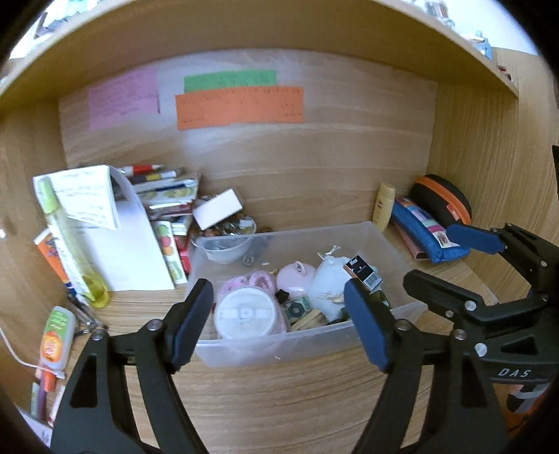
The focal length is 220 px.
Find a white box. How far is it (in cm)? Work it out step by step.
Pixel: (218, 207)
Opposite edges: (211, 198), (223, 220)
Size in pixels = sqrt((223 - 211)^2 + (220 - 198)^2) = 25 px
Actual size: about 3.6 cm
Depth = focal length * actual size / size in pixels = 220 * 3.6 / 25 = 31.7 cm
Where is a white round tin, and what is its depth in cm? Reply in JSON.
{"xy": [245, 314], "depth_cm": 19.1}
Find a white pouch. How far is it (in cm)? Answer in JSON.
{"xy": [328, 283], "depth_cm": 24.2}
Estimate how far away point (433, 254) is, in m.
0.29
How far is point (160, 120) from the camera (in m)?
0.28
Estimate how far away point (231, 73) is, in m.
0.26
